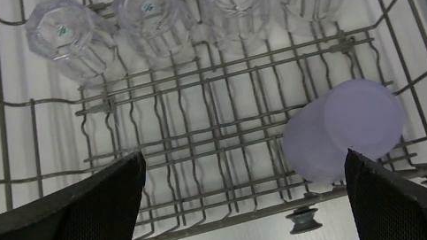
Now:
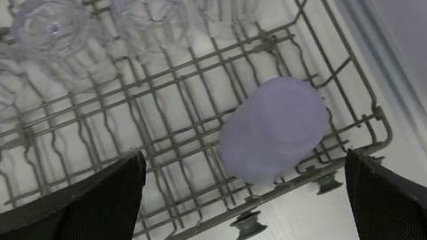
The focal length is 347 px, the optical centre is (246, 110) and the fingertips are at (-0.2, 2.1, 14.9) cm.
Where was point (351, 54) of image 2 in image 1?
out of view
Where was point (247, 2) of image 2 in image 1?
[331, 0]
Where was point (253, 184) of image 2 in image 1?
[311, 182]
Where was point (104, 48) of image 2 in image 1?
[188, 31]
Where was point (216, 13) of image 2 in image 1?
[297, 8]
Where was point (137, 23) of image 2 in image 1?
[223, 10]
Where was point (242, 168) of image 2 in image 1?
[303, 164]
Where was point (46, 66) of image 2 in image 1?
[134, 42]
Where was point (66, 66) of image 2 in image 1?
[153, 44]
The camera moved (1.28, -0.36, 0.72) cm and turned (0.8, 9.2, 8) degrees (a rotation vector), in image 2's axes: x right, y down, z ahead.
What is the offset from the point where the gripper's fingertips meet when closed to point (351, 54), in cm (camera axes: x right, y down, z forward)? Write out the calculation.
Match in image 1: out of view, so can't triangulate
Depth by eye ≈ 32.1 cm
Right of the camera = (x − centre x) × depth / focal length = (351 − 246) × 32.1 / 347 = 9.7 cm
Down from the camera = (y − centre y) × depth / focal length = (54 − 110) × 32.1 / 347 = -5.2 cm
Offset = (right, down, depth) − fingertips = (9.7, -5.2, 32.1) − (-0.2, 2.1, 14.9) = (9.9, -7.3, 17.2) cm
Would closing now pinch that exact spot? no
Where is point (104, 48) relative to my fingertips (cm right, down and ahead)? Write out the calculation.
Match in image 1: (188, 31)
Lens distortion: small, but the point shifts too little to triangulate reliably
Depth by eye ≈ 35.2 cm
Right of the camera = (x − centre x) × depth / focal length = (104 − 246) × 35.2 / 347 = -14.4 cm
Down from the camera = (y − centre y) × depth / focal length = (48 − 110) × 35.2 / 347 = -6.3 cm
Offset = (right, down, depth) − fingertips = (-14.4, -6.3, 35.2) − (-0.2, 2.1, 14.9) = (-14.2, -8.4, 20.3) cm
Would closing now pinch that exact spot? no
